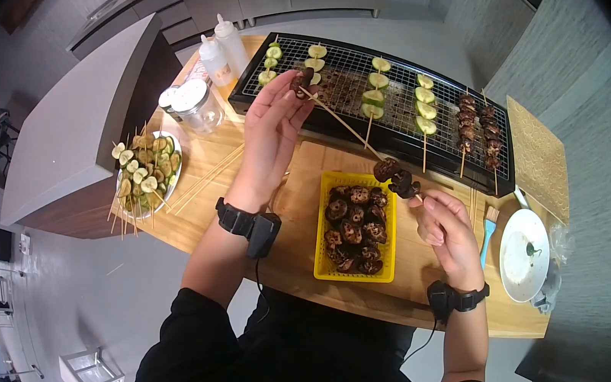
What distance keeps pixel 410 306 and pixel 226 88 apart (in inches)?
22.83

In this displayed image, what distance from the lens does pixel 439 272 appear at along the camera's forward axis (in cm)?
35.5

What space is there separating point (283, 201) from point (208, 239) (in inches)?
5.67

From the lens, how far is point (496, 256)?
363 millimetres

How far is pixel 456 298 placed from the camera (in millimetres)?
289

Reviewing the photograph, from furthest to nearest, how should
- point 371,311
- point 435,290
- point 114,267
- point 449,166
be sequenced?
point 114,267
point 449,166
point 371,311
point 435,290

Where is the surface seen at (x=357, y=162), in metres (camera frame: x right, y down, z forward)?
(0.095, -0.053, 0.419)

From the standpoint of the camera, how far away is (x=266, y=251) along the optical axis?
1.096 feet

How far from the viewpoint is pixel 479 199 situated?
39.9cm

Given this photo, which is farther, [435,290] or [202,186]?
[202,186]

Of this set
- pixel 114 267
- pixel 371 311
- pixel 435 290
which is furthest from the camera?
pixel 114 267

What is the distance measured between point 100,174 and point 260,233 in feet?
1.339

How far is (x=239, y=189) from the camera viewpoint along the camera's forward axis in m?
0.320

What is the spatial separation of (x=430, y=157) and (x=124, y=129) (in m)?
0.716

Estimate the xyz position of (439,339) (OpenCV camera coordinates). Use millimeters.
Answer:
(259, 277, 326)

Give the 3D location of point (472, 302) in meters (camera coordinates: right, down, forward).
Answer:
(0.266, 0.170, 0.269)

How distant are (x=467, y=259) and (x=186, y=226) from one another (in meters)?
0.493

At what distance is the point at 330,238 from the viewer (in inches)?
13.95

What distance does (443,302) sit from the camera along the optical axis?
0.967 ft

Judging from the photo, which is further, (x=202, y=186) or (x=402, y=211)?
(x=202, y=186)

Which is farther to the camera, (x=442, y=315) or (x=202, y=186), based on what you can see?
(x=202, y=186)

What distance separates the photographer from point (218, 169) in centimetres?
45.3

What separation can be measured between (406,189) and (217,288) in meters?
0.316
